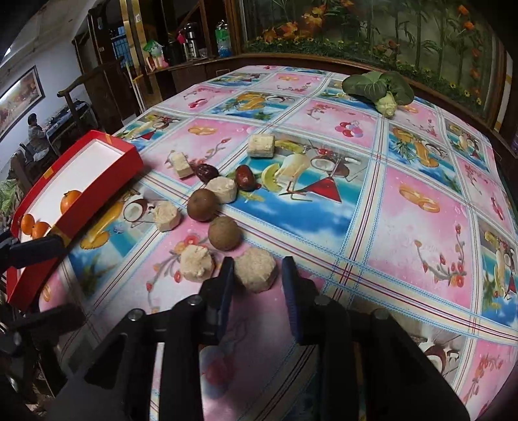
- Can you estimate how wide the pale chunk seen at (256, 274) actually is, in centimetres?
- 2.5 cm
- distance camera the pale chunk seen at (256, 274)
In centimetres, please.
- 11.2 cm
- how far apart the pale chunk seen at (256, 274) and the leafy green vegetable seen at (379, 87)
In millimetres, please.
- 363 mm
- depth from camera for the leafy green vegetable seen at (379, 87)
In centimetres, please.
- 25.0 cm
